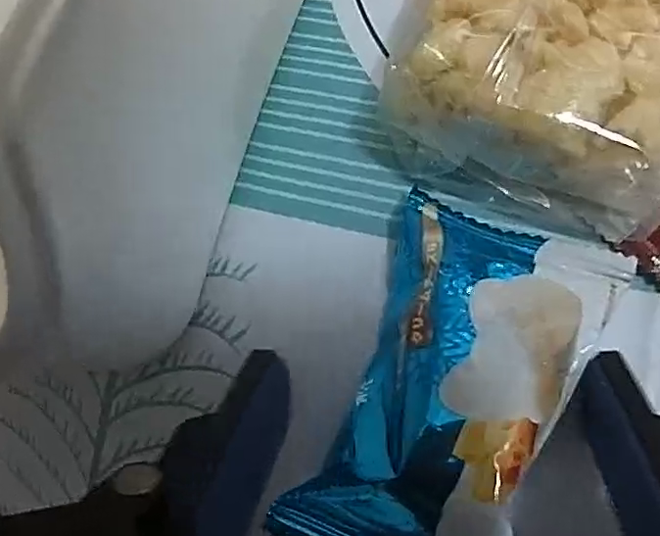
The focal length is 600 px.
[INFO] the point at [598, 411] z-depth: 0.10 metres.
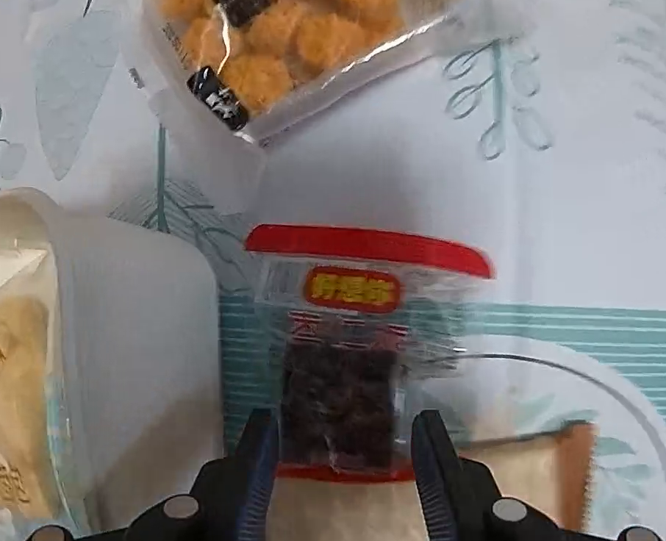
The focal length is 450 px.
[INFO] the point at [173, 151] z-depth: 0.16 metres.
